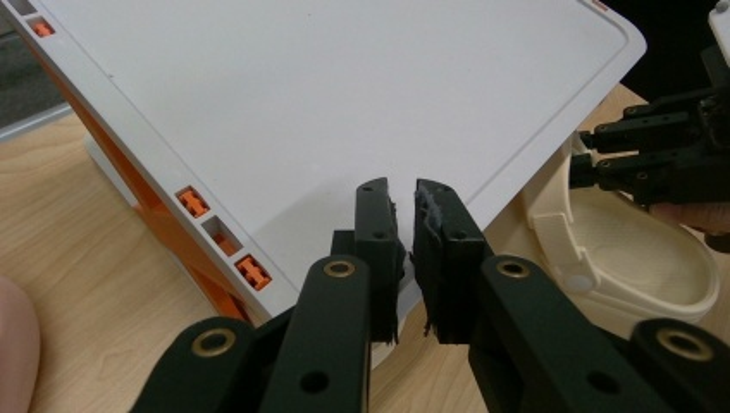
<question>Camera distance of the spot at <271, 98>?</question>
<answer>Maybe 11.9 centimeters.</answer>
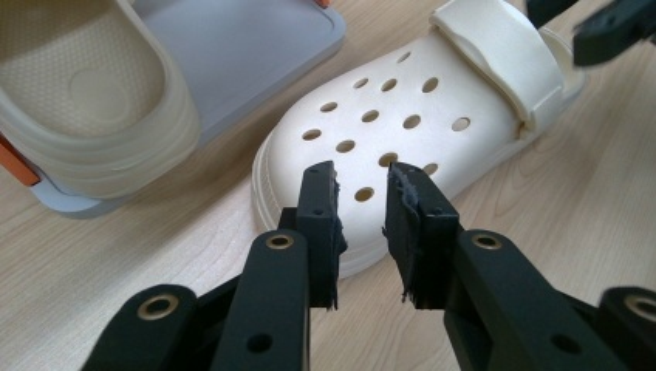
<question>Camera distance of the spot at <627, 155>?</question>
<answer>Maybe 28.5 centimeters.</answer>
